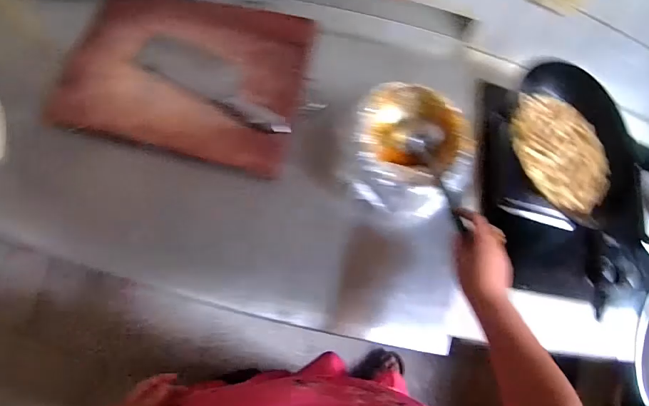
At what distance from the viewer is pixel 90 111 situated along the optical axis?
26.97 inches

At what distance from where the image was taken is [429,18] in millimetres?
775

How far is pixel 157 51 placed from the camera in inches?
26.93

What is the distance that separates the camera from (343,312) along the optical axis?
2.206ft

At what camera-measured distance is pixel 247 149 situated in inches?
26.45

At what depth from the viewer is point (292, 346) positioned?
4.143 ft

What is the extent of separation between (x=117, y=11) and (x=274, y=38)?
0.331m

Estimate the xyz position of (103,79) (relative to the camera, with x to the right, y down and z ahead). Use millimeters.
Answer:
(-385, -220, 682)

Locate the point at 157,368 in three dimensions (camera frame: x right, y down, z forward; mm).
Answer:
(-501, 535, 1245)

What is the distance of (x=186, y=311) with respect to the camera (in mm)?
1206

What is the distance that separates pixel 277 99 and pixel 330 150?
0.115m

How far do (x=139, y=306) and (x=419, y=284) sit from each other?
0.885 meters

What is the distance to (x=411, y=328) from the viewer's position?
0.667m

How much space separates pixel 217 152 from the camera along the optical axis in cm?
67.2

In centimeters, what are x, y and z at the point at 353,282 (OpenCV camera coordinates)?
(4.7, 12.2, 67.3)

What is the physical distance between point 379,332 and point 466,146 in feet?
1.024
